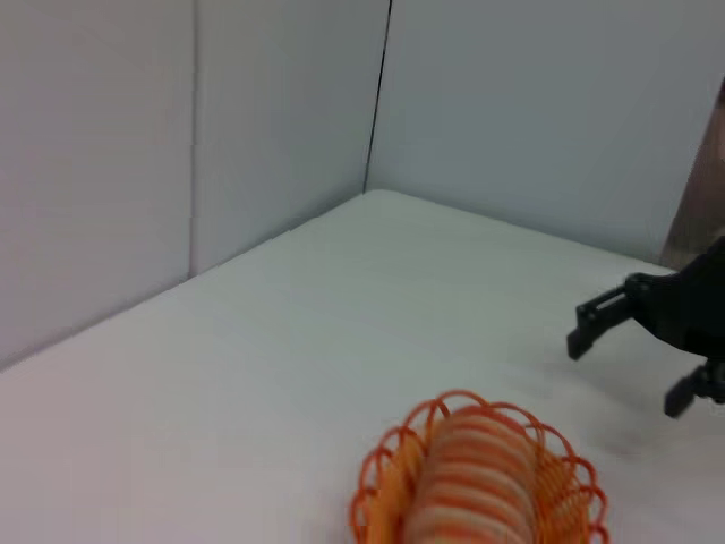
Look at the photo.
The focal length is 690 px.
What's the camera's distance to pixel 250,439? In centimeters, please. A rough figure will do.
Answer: Looks like 44 centimeters.
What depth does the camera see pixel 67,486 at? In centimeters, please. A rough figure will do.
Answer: The camera is 38 centimeters from pixel 67,486.
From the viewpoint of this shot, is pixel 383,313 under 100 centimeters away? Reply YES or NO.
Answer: YES
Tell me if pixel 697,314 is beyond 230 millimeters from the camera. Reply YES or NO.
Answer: YES
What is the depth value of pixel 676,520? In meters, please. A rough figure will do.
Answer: I'd estimate 0.43 meters.
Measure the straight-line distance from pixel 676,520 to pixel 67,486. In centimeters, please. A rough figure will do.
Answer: The distance is about 36 centimeters.
